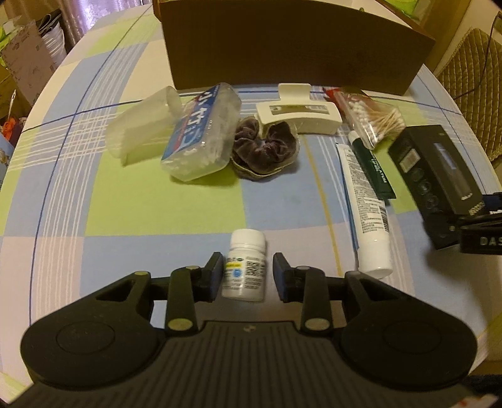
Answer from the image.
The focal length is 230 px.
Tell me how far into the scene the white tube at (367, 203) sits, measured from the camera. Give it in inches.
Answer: ~7 in.
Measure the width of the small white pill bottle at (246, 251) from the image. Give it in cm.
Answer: ~3 cm.
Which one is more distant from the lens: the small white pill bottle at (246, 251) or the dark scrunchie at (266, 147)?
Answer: The dark scrunchie.
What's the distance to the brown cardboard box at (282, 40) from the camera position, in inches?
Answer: ~9 in.
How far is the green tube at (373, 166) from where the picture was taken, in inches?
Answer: ~8 in.
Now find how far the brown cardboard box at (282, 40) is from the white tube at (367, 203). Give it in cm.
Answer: ~20 cm.
